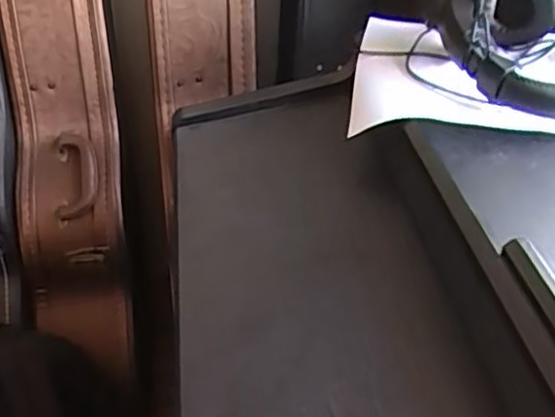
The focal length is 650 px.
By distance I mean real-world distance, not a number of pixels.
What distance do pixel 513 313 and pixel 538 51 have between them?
33.3 centimetres

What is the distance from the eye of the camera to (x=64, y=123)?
1.001 metres

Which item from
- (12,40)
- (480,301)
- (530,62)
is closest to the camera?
(480,301)

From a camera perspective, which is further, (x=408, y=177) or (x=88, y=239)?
(x=88, y=239)

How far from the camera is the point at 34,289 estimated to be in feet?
3.244

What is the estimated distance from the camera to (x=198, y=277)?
52.7 cm

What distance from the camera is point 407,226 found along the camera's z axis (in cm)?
51.5

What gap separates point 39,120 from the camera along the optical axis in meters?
0.998

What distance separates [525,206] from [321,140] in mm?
222

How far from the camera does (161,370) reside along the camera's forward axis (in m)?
1.100

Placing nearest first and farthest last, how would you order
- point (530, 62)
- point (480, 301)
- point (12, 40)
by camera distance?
point (480, 301) < point (530, 62) < point (12, 40)

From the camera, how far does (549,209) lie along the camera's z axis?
1.490ft

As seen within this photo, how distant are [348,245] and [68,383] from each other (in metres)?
0.598

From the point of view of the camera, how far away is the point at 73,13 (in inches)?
38.09

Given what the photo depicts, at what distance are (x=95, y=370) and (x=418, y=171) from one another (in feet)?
2.068

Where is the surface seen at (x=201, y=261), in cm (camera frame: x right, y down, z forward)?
(-6.4, 4.4, 54.1)

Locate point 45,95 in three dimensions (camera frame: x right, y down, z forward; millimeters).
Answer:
(-361, -175, 987)

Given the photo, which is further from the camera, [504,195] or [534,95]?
[534,95]

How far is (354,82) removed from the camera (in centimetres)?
65.0

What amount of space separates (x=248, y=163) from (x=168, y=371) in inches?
23.24

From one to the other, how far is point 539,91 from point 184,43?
619 millimetres

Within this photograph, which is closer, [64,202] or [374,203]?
[374,203]

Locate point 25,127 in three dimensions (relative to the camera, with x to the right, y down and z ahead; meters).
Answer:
(-0.397, -0.127, 0.999)
